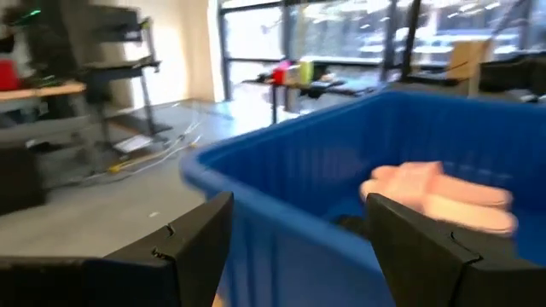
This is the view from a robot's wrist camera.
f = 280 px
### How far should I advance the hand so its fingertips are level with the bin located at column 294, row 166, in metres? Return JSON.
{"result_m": 0.292}

